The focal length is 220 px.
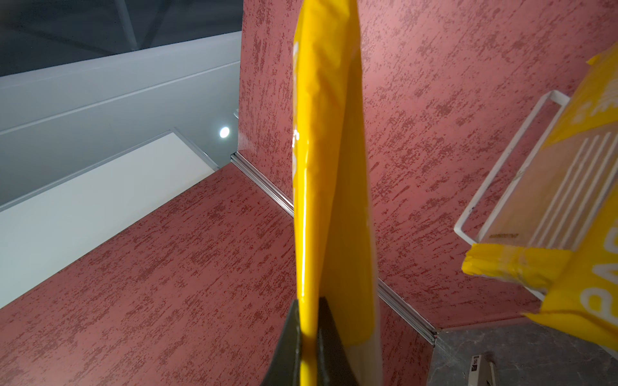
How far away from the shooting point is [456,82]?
360 mm

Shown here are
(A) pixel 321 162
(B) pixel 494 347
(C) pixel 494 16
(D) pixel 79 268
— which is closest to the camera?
(A) pixel 321 162

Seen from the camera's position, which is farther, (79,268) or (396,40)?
(79,268)

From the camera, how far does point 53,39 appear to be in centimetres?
138.6

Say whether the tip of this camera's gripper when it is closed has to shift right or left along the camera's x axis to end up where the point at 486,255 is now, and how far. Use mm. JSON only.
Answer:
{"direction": "right", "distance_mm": 148}

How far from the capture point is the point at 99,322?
0.531 metres

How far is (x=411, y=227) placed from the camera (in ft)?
1.882

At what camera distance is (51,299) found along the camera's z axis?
0.531 metres

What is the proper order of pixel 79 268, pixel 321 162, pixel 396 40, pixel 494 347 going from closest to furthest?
pixel 321 162 → pixel 396 40 → pixel 494 347 → pixel 79 268

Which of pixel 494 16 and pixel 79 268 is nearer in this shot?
pixel 494 16

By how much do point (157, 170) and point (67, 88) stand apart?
1019 millimetres

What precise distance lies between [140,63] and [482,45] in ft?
6.078

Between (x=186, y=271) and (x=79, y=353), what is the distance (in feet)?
0.827

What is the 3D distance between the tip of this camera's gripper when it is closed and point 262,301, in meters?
0.638

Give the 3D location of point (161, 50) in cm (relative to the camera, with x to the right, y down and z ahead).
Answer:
(-100.4, -89.5, 151.7)

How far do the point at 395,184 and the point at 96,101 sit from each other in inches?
71.68

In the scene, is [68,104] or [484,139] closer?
[484,139]

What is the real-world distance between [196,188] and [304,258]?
823mm

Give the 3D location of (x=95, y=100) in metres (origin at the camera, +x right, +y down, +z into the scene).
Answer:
(-1.316, -0.512, 1.360)

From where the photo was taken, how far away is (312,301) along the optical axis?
72mm

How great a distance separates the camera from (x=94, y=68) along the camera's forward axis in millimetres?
1272

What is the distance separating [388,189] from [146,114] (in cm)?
188.1

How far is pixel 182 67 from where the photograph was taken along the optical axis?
5.508 ft

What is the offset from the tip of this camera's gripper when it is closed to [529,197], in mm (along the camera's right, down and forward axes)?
(184, -42, 83)

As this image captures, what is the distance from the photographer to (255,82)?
0.625 m

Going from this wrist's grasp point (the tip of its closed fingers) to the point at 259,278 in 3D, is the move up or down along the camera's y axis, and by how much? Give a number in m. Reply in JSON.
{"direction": "down", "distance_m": 0.219}

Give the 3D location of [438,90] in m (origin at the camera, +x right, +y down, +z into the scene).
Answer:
(0.233, -0.160, 0.380)
